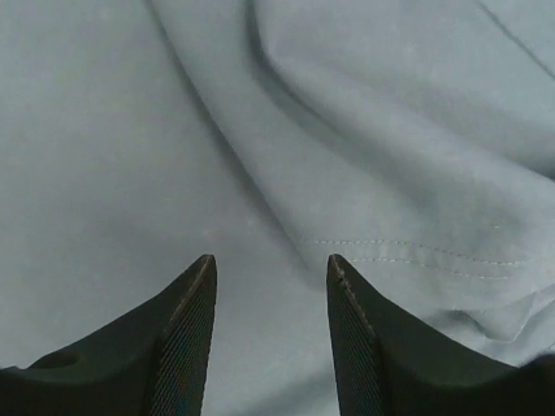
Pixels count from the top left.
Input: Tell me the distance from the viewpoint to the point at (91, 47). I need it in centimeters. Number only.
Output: 16.7
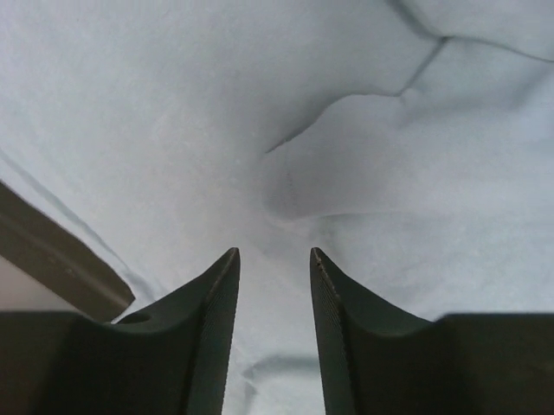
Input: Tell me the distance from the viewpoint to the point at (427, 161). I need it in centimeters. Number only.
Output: 15.9
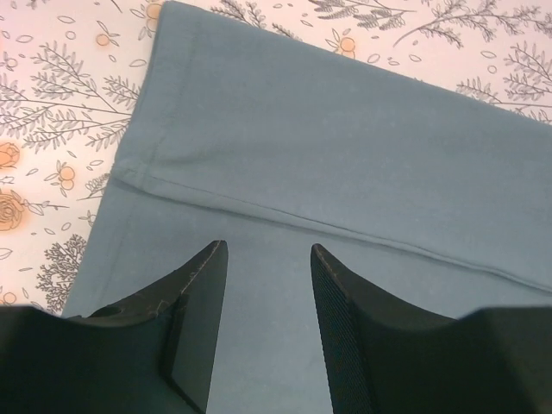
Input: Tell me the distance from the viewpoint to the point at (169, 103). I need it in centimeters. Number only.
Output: 23.7
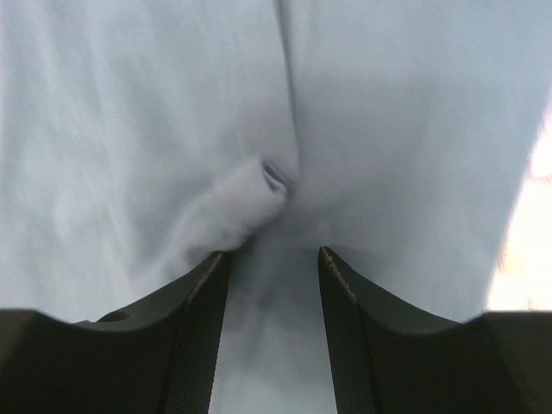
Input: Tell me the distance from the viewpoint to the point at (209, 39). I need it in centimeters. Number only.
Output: 14.2
